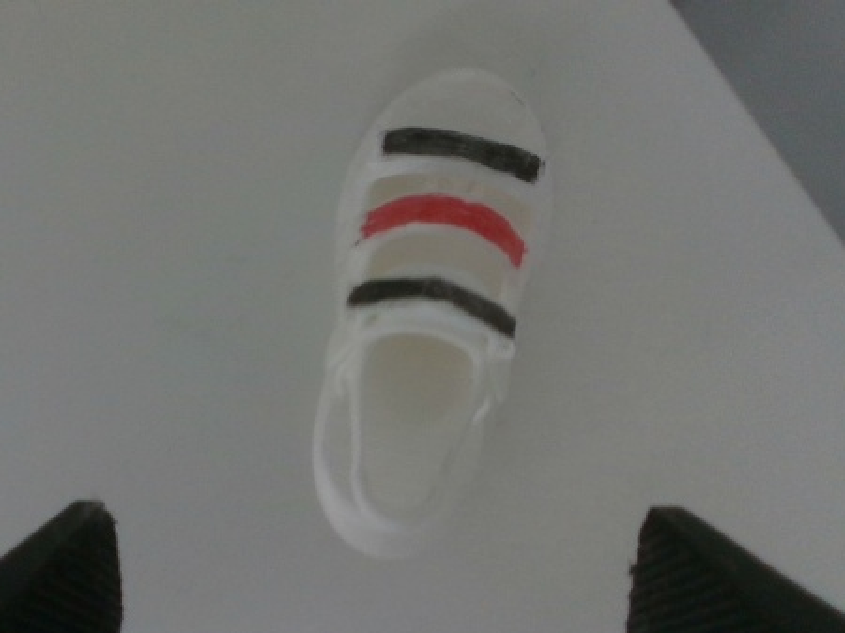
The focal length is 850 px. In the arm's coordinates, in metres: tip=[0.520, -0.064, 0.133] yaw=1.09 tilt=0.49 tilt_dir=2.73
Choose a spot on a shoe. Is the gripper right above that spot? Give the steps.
Shoe: pixel (425, 322)
Going straight down, the gripper lands at: (368, 516)
Offset right in the image ≈ 0.013 m
Offset up in the image ≈ 0.048 m
Image right, in the arm's axes = (cos(yaw), sin(yaw)) = (cos(1.09), sin(1.09)) = (0.462, 0.887)
Image up, in the arm's axes = (-sin(yaw), cos(yaw)) = (-0.887, 0.462)
Move = offset right · image right + offset up · image up = 0.013 · (0.462, 0.887) + 0.048 · (-0.887, 0.462) = (-0.037, 0.034) m
Goal = tip + move = (0.520, -0.064) + (-0.037, 0.034) = (0.483, -0.030) m
Distance to move = √((-0.037)² + 0.034²) = 0.050 m
Lined up (within 0.02 m)? 0.050 ≥ 0.02, so no
